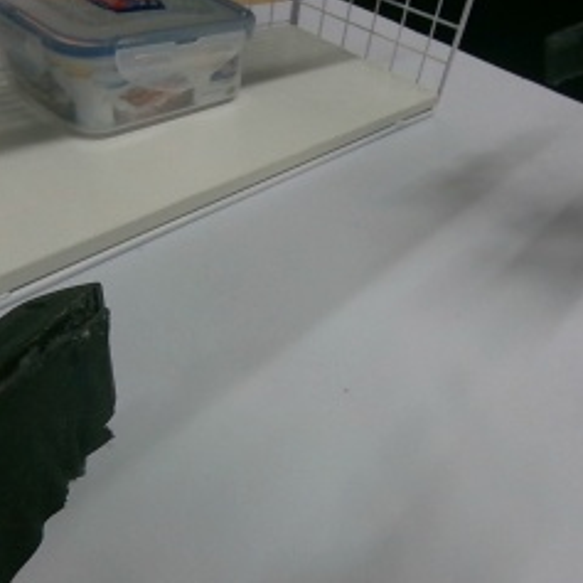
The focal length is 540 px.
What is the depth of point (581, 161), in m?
0.408
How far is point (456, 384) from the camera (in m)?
0.218
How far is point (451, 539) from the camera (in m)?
0.169
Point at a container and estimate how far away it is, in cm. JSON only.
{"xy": [111, 52], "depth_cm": 24.6}
